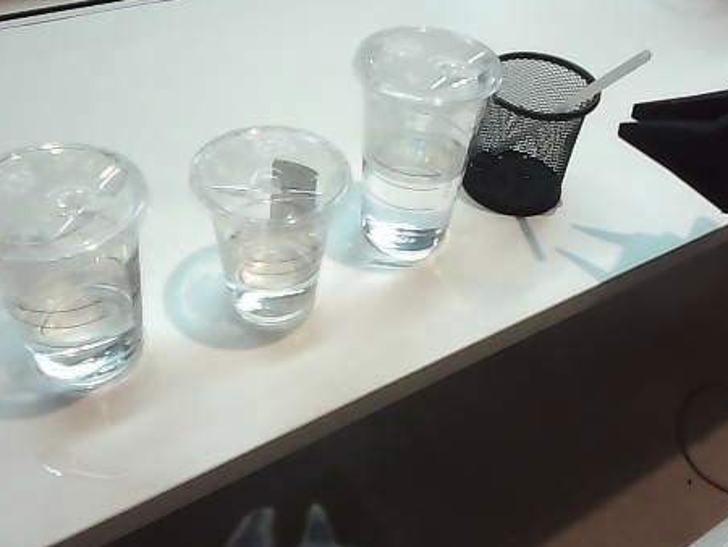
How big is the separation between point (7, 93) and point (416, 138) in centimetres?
40.7

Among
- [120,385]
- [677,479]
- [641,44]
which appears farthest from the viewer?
[677,479]

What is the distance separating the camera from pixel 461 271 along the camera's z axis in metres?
0.54

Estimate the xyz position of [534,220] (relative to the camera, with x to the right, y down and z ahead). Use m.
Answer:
(0.138, -0.043, 0.592)

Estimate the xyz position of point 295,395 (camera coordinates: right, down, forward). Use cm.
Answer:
(-4.2, 7.5, 45.5)

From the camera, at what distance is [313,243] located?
1.464 feet

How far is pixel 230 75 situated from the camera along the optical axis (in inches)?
27.80

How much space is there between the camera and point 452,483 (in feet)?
4.07

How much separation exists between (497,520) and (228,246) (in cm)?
91.5

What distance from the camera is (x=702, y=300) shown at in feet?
5.26

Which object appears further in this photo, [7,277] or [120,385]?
[120,385]

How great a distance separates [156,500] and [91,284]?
0.405ft

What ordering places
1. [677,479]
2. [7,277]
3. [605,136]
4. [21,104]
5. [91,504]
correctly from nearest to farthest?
[7,277]
[91,504]
[21,104]
[605,136]
[677,479]

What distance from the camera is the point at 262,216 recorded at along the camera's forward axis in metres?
0.41

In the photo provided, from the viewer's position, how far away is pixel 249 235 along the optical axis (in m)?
0.42

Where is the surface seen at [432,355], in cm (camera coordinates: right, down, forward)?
(4.5, 5.4, 48.6)

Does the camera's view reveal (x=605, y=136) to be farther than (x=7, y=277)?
Yes

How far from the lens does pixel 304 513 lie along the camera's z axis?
1182mm

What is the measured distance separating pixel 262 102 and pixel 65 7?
0.885 feet

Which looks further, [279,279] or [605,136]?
[605,136]

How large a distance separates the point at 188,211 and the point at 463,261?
0.21 metres

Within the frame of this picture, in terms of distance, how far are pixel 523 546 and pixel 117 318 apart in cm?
94.2

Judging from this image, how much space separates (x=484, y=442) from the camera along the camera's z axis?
4.278ft
